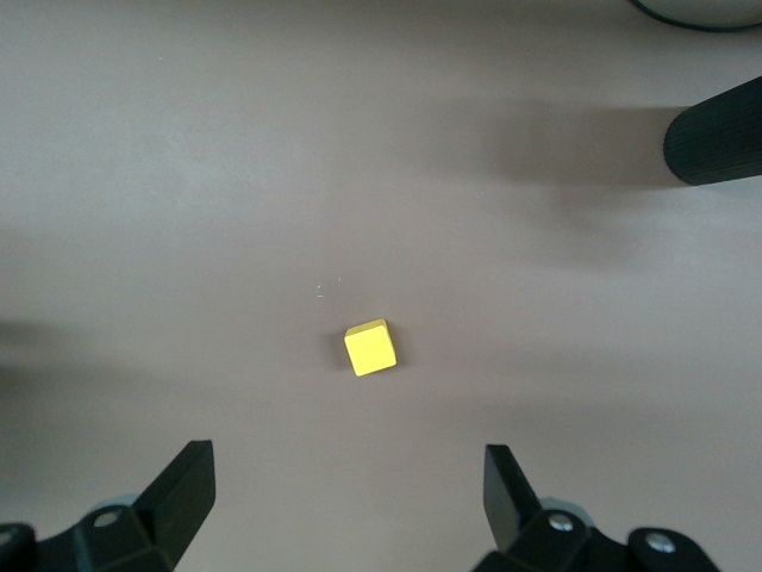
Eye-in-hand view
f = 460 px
How long is a straight line from the fingertips to the yellow block? (in centimetres) No need to be exact.
37 cm
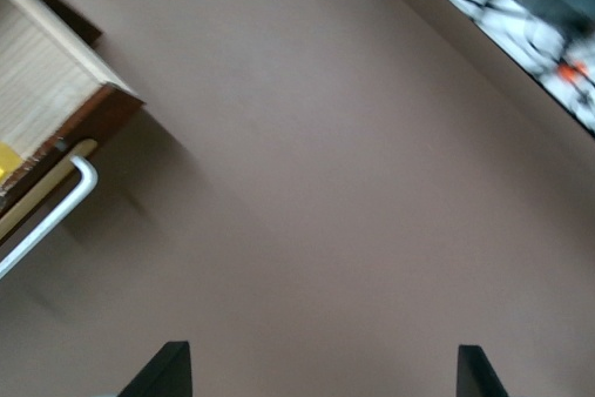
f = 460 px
How long is a straight line from the fingertips to the white handle? (in centimetres) No need to be exact.
38 cm
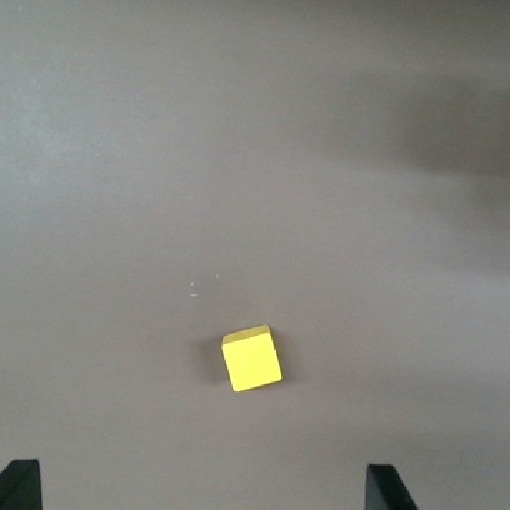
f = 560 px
How long is a straight line from the fingertips to the yellow block? (in centimetres) No need to be exact.
38 cm
